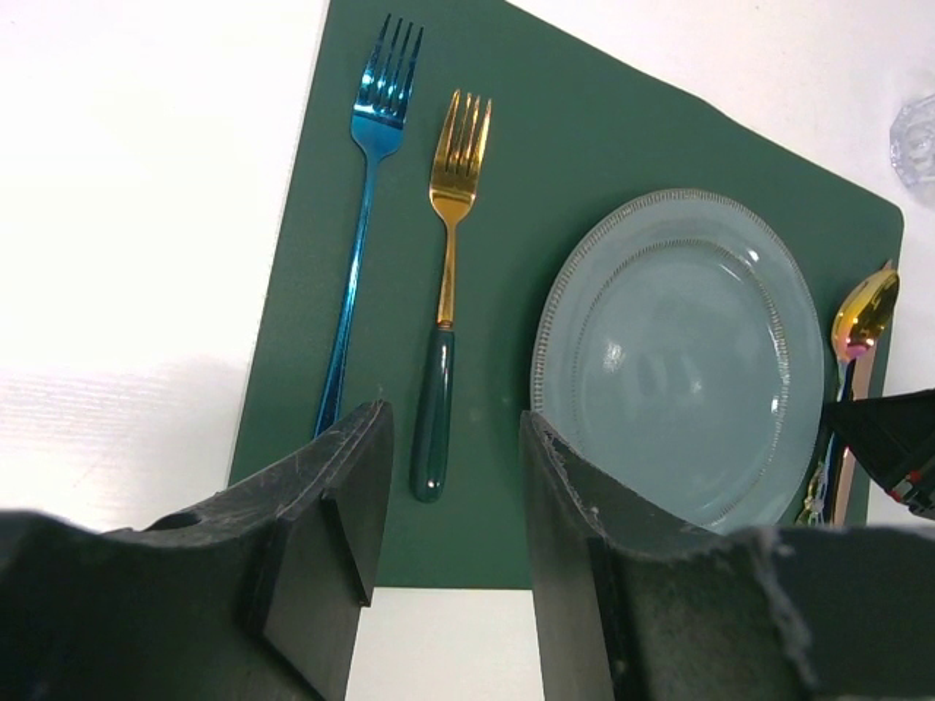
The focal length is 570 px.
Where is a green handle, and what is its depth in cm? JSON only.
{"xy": [433, 419], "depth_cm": 27.1}
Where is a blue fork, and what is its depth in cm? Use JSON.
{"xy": [377, 120], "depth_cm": 25.9}
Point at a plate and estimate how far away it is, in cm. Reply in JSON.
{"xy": [680, 354], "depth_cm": 33.5}
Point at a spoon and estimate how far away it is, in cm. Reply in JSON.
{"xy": [865, 314], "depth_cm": 39.7}
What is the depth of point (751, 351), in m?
0.359
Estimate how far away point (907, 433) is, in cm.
34.0
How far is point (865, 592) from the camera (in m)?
0.031
